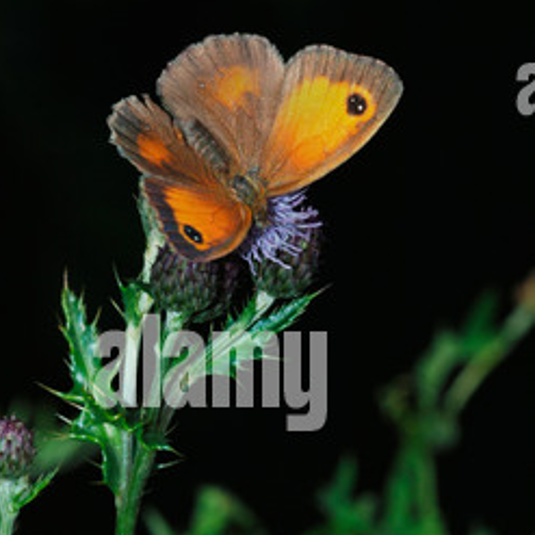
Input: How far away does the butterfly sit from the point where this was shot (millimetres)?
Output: 311 mm.
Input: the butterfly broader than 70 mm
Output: No.
